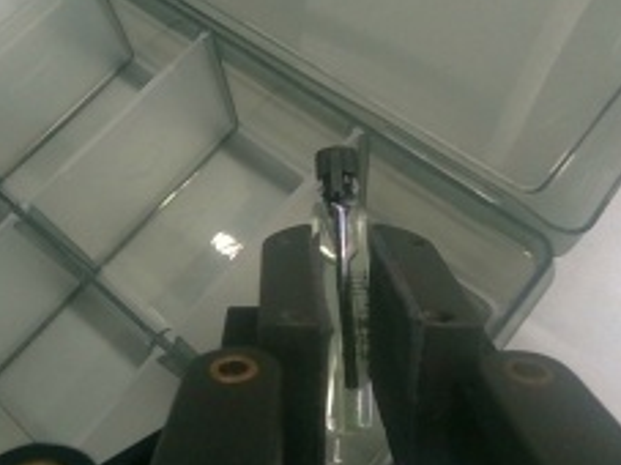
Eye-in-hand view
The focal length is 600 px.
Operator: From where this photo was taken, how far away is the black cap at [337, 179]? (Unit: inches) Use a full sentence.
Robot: The range from the camera to the black cap at [337, 179] is 3.8 in.
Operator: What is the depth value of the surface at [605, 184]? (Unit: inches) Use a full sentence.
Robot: The camera sees the surface at [605, 184] at a depth of 6.7 in.
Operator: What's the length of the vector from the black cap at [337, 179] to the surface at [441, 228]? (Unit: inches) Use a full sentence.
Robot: A straight line from the black cap at [337, 179] to the surface at [441, 228] would be 3.1 in long.
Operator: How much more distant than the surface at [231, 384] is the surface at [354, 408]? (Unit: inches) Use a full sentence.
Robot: How much farther the surface at [354, 408] is than the surface at [231, 384] from the camera: 0.8 in.
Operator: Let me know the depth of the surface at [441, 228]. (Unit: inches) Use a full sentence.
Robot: The surface at [441, 228] is at a depth of 6.6 in.
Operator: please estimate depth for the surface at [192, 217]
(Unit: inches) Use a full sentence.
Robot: The surface at [192, 217] sits 6.8 in from the camera.
